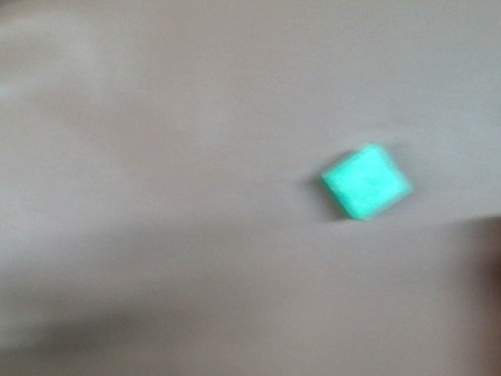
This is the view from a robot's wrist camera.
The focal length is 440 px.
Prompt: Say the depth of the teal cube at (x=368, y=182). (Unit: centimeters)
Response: about 37 cm

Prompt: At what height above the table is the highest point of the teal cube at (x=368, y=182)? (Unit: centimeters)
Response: about 5 cm

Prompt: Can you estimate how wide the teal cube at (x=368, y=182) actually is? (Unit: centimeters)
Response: about 5 cm

